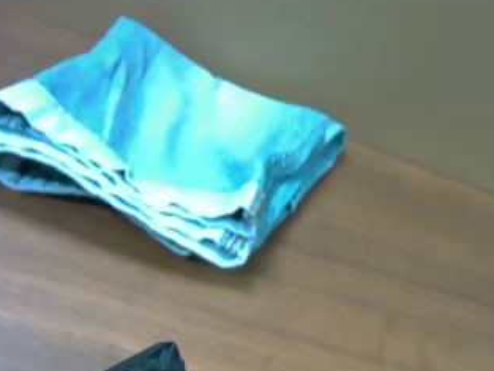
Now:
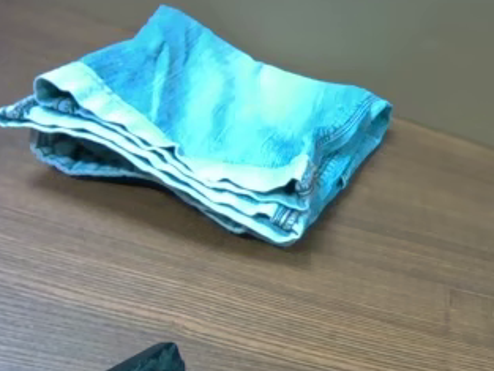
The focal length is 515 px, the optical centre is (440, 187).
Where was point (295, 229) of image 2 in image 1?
[240, 255]
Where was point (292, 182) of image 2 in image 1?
[240, 210]
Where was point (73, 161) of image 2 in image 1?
[19, 176]
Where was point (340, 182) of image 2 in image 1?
[288, 206]
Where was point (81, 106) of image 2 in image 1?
[32, 126]
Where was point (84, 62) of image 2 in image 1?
[38, 80]
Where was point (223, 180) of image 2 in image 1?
[171, 205]
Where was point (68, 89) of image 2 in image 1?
[20, 109]
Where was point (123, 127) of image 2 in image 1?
[74, 148]
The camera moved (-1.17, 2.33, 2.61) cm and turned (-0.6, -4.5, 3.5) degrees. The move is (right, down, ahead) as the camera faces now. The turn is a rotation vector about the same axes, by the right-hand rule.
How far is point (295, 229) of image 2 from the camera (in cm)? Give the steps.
In image 1: (240, 255)
Lens distortion: small
With the camera's turn undone = (240, 255) rotated by (0.6, 4.5, -3.5) degrees = (290, 258)
Shift in y = 258 - 229 = 29 px
Pixels from centre = 258 - 187 = 71 px
Depth = (focal length × move down - pixels from centre × move ahead) / shift = (515 × 2.33 - 71 × 2.61) / 29 = (1199.95 - 185.31) / 29 = 1014.64 / 29 = 35.0 cm
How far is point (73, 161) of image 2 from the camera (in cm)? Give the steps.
In image 1: (19, 176)
Lens distortion: too large to triangulate
Depth ≈ 34.6 cm
